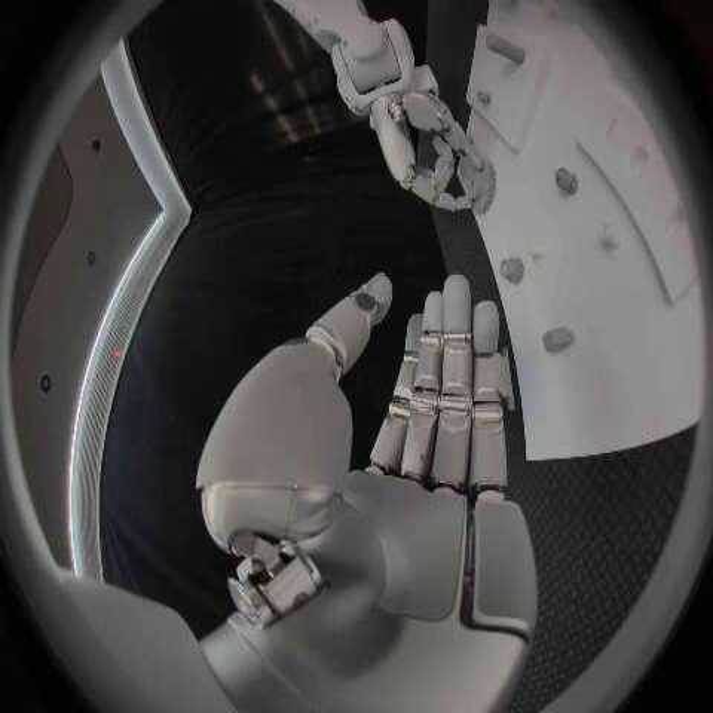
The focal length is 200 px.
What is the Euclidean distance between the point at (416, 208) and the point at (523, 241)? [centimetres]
Roughly 97.9 centimetres in a straight line.
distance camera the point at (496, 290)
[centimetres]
The camera is 23.2 centimetres from the point at (496, 290).
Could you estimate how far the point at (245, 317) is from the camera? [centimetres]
77.6 centimetres, roughly.
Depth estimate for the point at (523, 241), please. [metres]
Roughly 0.143 metres.
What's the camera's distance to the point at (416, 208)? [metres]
Roughly 0.946 metres.
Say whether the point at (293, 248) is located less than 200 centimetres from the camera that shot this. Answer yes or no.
Yes.
